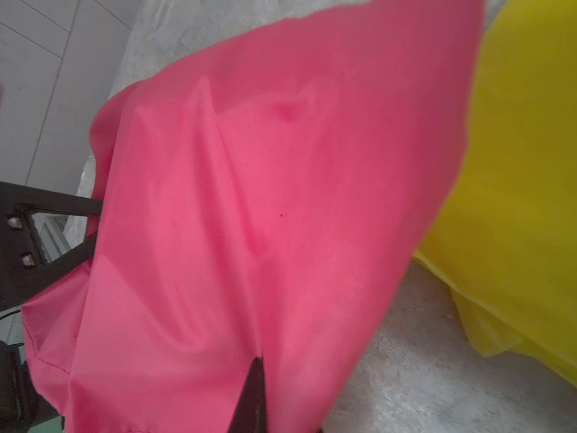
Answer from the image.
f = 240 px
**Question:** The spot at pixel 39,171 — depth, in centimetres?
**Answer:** 40.1 cm

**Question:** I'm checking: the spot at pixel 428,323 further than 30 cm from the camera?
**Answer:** No

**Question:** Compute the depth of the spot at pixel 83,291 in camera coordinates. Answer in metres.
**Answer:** 0.148 m

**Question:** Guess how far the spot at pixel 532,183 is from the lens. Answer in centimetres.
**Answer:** 11.5 cm

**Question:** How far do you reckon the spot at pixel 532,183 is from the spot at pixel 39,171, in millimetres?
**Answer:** 619 mm

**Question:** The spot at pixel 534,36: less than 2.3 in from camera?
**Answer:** No

